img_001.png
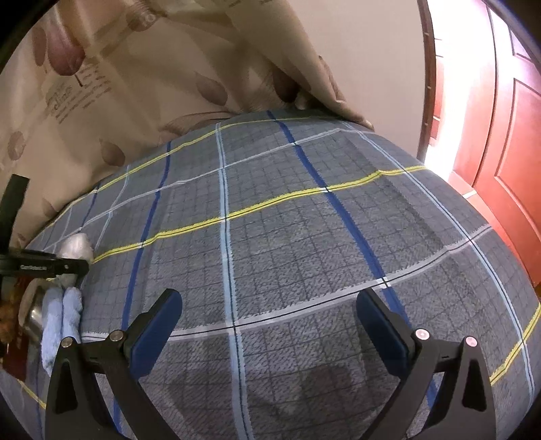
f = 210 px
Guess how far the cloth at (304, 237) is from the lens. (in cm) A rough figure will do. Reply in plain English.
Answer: Close to 16 cm.
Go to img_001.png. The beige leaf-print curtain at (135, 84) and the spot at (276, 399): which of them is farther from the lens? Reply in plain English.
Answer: The beige leaf-print curtain at (135, 84) sits farther back.
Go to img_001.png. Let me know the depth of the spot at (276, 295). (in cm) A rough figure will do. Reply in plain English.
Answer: Roughly 13 cm from the viewpoint.
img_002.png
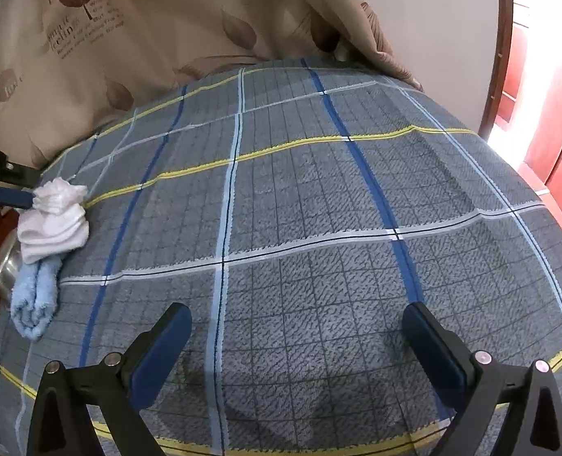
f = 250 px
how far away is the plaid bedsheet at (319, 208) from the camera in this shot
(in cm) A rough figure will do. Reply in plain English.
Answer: It's 16 cm away.
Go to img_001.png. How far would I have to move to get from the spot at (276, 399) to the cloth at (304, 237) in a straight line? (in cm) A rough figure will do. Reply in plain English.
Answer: approx 12 cm
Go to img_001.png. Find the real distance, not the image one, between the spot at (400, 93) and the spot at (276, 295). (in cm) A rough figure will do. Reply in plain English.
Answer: The distance is about 64 cm.
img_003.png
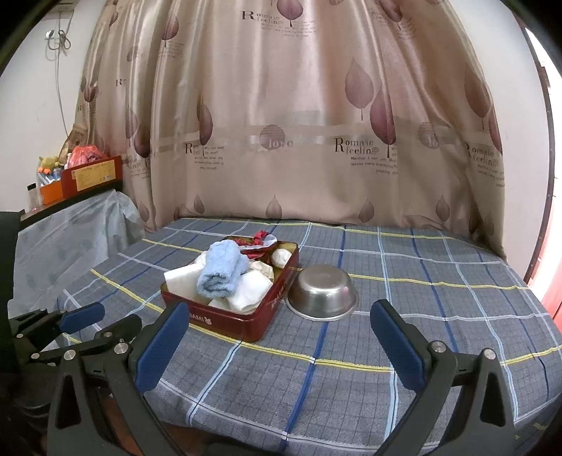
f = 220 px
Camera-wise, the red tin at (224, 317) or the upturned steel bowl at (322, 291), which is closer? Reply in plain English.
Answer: The red tin is nearer the lens.
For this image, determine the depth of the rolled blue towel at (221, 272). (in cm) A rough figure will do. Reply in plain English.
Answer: Its depth is about 29 cm.
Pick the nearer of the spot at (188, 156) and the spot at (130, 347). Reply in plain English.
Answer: Pretty sure it's the spot at (130, 347).
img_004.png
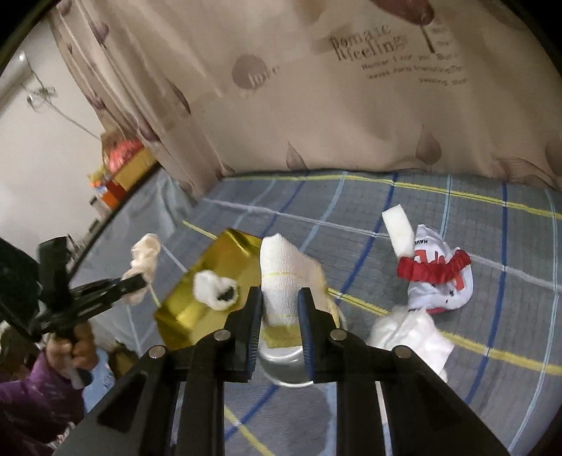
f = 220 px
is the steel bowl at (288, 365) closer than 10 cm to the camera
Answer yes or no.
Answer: No.
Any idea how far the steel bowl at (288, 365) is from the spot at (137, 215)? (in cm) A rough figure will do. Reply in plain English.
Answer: 104 cm
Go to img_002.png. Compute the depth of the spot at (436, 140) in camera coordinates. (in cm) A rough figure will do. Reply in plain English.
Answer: It's 19 cm away.
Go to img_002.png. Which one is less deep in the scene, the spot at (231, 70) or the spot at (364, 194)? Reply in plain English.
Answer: That's the spot at (364, 194).
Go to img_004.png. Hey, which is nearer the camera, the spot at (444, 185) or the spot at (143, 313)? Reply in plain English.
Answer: The spot at (444, 185) is closest.
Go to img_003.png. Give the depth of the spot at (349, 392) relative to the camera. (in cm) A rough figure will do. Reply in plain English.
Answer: Roughly 19 cm.
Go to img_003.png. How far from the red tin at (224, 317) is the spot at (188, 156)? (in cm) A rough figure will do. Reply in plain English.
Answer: It's about 67 cm.
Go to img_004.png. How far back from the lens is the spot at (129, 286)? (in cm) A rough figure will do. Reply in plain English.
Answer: Roughly 23 cm.
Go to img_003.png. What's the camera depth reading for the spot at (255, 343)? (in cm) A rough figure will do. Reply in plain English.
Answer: Approximately 27 cm.
